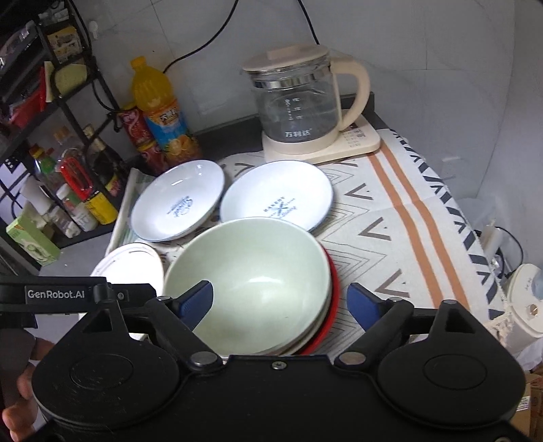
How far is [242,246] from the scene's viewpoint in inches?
10.86

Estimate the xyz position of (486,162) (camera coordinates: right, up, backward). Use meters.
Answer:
(0.799, 0.242, -0.703)

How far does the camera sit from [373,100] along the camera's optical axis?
0.53 m

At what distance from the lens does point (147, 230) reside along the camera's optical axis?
422 millimetres

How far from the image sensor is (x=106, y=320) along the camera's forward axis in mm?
73

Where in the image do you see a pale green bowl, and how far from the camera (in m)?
(258, 286), 0.279 m

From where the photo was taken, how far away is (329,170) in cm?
42.6

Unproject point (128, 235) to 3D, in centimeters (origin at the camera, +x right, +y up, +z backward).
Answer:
(-30.6, -1.9, -45.3)

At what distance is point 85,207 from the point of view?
46.8cm

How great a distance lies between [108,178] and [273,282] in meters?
0.41

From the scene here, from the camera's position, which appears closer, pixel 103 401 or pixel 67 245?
pixel 103 401

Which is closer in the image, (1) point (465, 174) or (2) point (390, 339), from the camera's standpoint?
(2) point (390, 339)

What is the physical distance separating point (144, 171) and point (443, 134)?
84.1 cm

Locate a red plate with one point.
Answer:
[331,306]

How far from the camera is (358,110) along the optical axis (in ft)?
1.36

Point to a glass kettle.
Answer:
(299,102)

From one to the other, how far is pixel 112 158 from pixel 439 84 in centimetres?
83.7

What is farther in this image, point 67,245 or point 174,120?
point 67,245

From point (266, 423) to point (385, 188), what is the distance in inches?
15.64

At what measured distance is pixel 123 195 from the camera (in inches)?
18.08
